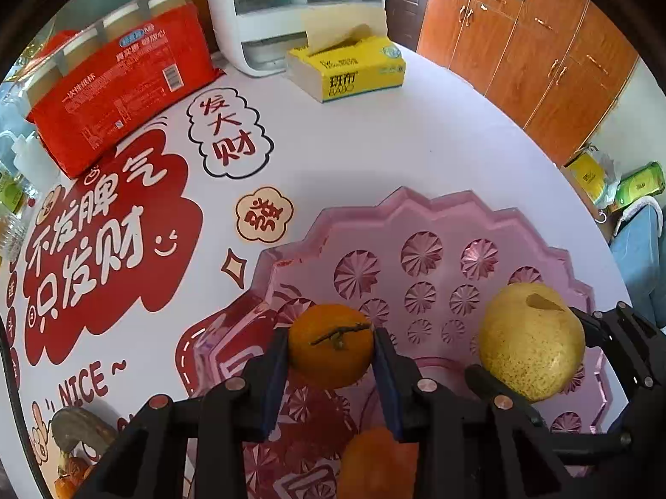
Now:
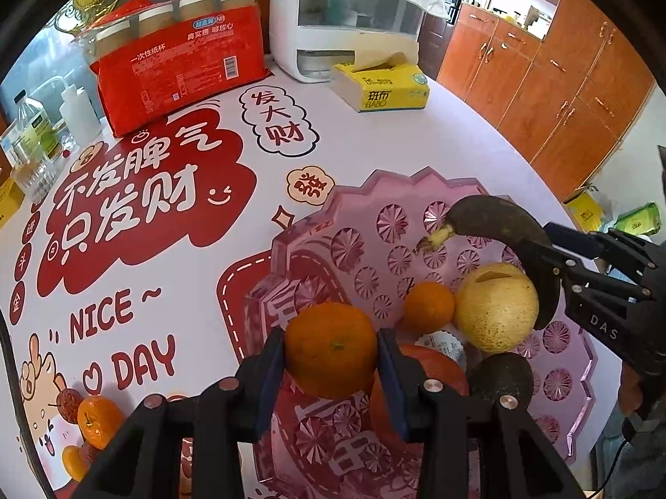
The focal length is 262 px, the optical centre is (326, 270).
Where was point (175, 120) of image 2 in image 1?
[123, 150]
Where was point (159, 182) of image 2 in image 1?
[109, 232]
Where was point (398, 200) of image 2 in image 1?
[362, 244]
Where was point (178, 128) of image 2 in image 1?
[125, 160]
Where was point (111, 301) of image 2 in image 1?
[87, 373]
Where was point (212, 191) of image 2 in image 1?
[158, 239]
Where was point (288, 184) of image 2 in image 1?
[238, 217]
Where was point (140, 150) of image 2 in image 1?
[92, 193]
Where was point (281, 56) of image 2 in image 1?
[228, 52]
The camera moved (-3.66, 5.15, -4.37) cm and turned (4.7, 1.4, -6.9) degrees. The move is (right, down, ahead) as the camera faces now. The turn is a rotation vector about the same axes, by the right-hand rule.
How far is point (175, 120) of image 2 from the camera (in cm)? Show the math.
Match in image 1: (123, 150)
Lens distortion: too large to triangulate
Depth ≈ 30.6 cm
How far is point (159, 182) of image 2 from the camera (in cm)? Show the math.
Match in image 1: (109, 232)
Lens distortion: too large to triangulate
Depth ≈ 24.7 cm
